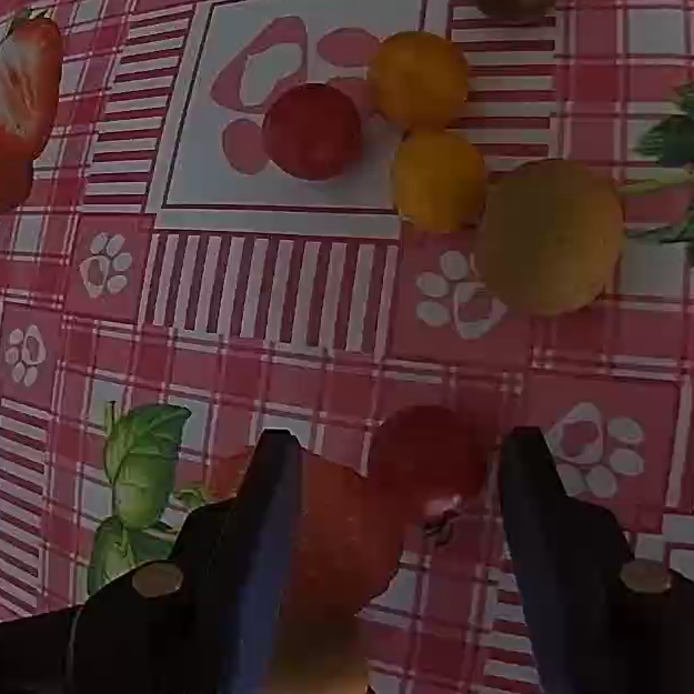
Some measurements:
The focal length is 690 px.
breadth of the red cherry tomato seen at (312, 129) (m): 0.021
